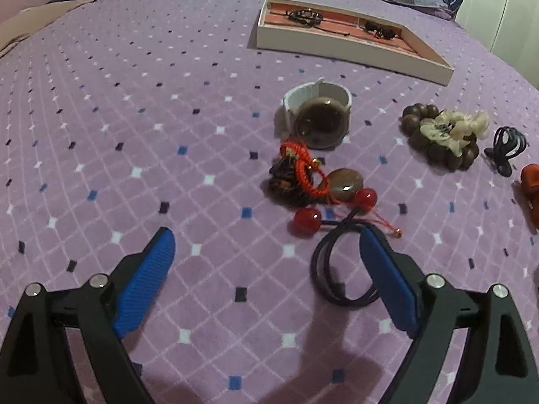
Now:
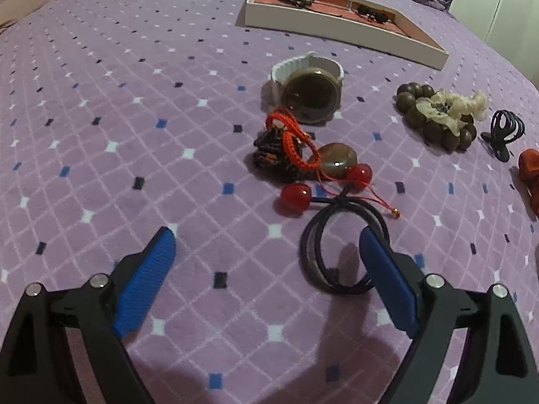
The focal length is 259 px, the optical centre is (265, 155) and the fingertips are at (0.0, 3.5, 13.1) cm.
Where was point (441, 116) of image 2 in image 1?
[444, 138]
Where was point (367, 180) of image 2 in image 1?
[372, 203]
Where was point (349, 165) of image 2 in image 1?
[356, 189]
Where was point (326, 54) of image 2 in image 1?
[335, 78]
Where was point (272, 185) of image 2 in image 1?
[286, 209]
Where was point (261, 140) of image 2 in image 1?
[276, 169]
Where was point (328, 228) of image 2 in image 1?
[337, 247]
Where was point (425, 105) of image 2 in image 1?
[429, 127]
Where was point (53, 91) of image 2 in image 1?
[73, 113]
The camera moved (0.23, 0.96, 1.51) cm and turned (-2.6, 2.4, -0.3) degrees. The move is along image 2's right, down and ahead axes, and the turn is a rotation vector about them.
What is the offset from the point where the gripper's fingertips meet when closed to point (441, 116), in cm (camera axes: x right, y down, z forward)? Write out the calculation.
Match in image 1: (444, 138)
Lens distortion: too large to triangulate
Depth by eye ≈ 17.5 cm
Right of the camera ≈ 14.5 cm
Down from the camera ≈ -3.1 cm
From the fingertips = (right, down, depth) - fingertips = (14.5, -3.1, 17.5) - (0.0, 3.5, 13.1) = (14.5, -6.6, 4.4) cm
Between the fingers? no
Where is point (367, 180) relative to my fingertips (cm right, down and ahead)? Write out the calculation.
Match in image 1: (372, 203)
Lens distortion: too large to triangulate
Depth by eye ≈ 14.2 cm
Right of the camera ≈ 6.0 cm
Down from the camera ≈ 1.5 cm
From the fingertips = (right, down, depth) - fingertips = (6.0, 1.5, 14.2) - (0.0, 3.5, 13.1) = (6.0, -2.0, 1.1) cm
Between the fingers? no
